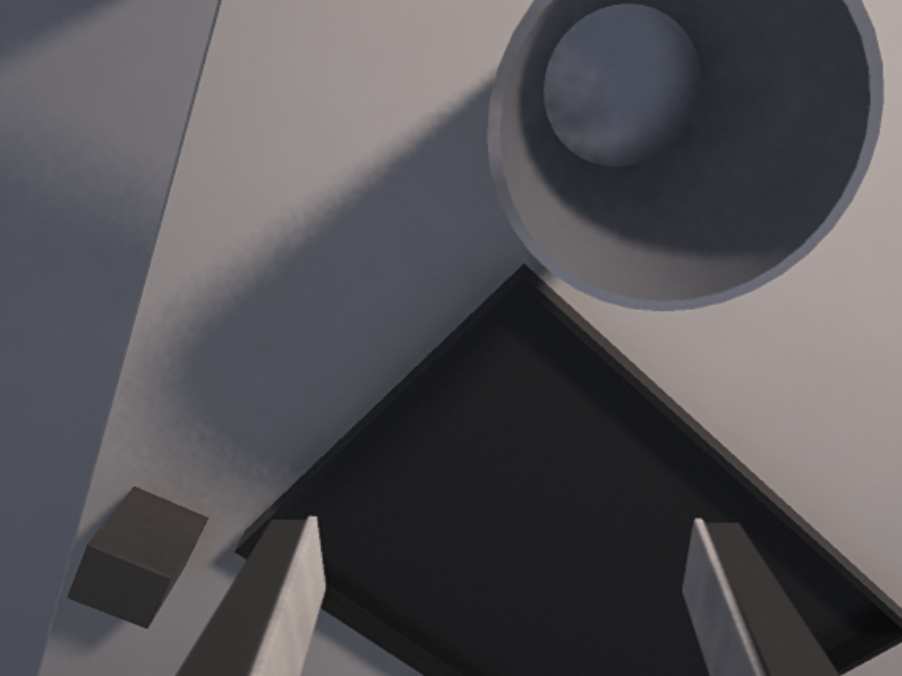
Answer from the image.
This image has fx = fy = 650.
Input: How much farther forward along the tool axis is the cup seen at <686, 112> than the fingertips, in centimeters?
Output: 17.2 cm
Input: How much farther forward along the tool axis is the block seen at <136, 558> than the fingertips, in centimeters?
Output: 14.8 cm
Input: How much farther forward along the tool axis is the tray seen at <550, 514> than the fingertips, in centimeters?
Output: 17.5 cm
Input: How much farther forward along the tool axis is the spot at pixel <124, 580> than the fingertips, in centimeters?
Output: 14.5 cm
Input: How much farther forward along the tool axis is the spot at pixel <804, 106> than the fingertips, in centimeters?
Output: 10.0 cm
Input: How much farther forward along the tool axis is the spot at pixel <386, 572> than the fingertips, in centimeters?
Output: 17.9 cm
